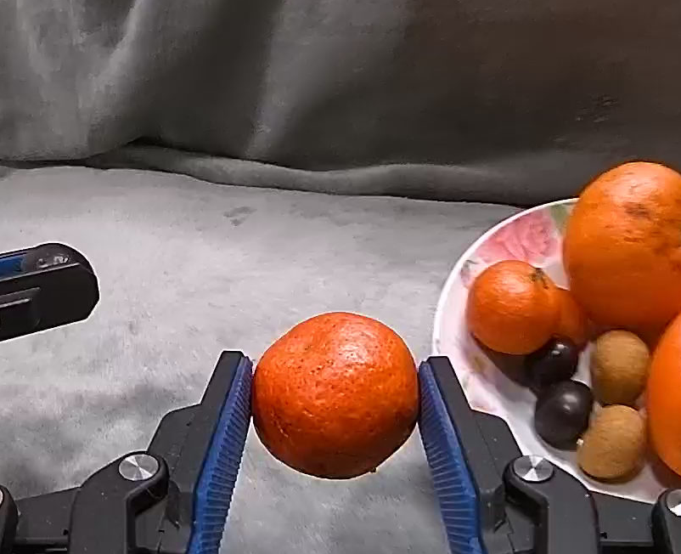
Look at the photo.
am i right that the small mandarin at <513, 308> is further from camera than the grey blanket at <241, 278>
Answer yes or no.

No

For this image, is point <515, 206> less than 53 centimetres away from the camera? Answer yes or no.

Yes

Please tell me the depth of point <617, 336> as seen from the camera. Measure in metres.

About 0.183 metres

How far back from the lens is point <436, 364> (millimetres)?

About 116 millimetres

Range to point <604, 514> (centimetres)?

About 7.2 centimetres

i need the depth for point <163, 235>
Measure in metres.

About 0.310 metres

